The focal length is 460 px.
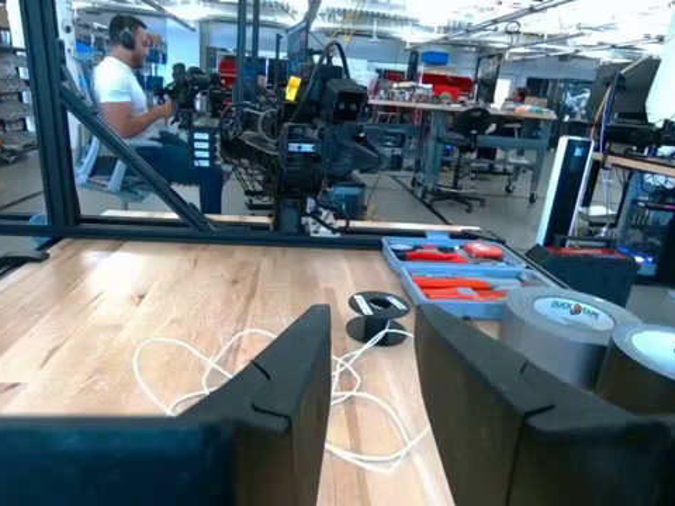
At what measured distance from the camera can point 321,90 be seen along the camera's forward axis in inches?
24.99

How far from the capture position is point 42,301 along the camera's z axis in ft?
1.663

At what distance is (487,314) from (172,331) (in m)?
0.361

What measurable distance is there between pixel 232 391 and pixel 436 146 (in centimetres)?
507.6

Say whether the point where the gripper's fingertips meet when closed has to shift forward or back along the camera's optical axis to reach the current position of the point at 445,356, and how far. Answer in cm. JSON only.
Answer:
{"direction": "back", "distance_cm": 2.6}

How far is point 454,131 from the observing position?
476.5 centimetres

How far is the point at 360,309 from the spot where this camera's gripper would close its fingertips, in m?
0.378

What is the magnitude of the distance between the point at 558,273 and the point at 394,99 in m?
3.084

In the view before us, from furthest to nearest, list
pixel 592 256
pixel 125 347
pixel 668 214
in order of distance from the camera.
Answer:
pixel 668 214 → pixel 592 256 → pixel 125 347

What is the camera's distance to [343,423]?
0.360m

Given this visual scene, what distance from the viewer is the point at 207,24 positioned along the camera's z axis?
13.650 feet

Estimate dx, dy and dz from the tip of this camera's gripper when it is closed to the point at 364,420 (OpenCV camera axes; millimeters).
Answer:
(13, 117, 256)

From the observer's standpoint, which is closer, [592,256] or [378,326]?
[378,326]

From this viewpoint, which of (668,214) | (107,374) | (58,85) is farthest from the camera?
(668,214)

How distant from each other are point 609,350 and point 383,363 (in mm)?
196

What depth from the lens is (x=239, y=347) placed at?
0.454 meters

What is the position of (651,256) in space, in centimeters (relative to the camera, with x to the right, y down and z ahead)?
(213.3, 2.3, 308.6)

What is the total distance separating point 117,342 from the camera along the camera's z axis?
443 mm

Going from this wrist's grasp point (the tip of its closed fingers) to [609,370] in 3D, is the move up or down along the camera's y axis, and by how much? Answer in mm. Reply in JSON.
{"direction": "down", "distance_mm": 79}

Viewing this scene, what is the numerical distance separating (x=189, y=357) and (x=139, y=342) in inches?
2.29

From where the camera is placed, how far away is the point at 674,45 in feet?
11.513

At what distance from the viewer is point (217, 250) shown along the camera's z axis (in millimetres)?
717

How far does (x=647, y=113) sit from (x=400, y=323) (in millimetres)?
4059

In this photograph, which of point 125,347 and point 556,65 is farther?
point 556,65

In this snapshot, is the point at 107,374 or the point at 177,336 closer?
the point at 107,374

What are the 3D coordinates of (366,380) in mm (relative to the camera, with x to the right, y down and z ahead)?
(26, 117, 418)

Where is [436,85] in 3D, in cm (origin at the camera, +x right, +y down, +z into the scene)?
(109.9, -186.8, 503.4)
